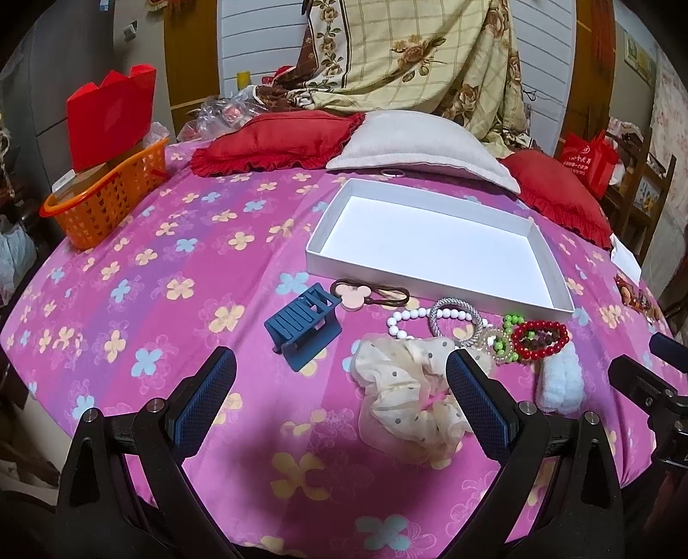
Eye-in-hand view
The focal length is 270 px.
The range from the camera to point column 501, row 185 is 46.6 centimetres.
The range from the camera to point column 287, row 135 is 52.0 centimetres.
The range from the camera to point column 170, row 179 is 48.8 centimetres.
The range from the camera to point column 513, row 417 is 6.0 centimetres.
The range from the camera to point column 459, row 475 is 15.1 centimetres.
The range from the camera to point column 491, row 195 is 49.3 centimetres.
